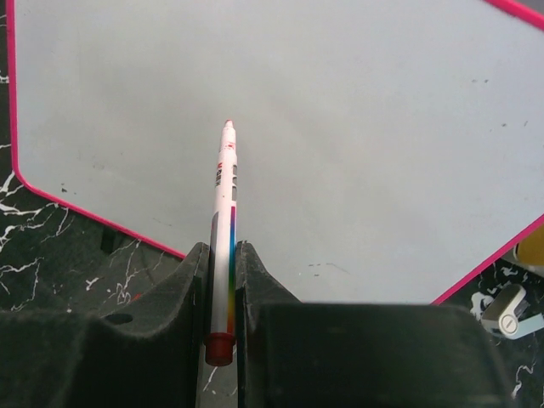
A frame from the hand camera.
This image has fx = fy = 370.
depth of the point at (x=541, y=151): 26.7 cm
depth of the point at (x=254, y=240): 33.6 cm
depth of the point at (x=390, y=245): 32.7 cm
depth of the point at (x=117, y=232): 38.3 cm
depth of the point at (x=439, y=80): 24.4 cm
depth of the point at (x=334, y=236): 32.6 cm
